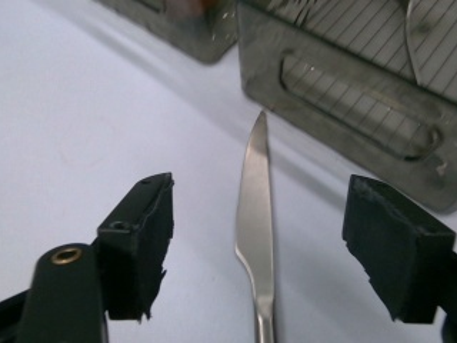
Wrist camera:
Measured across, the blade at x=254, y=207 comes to 1.9 centimetres.
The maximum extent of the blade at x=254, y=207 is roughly 10.0 centimetres.
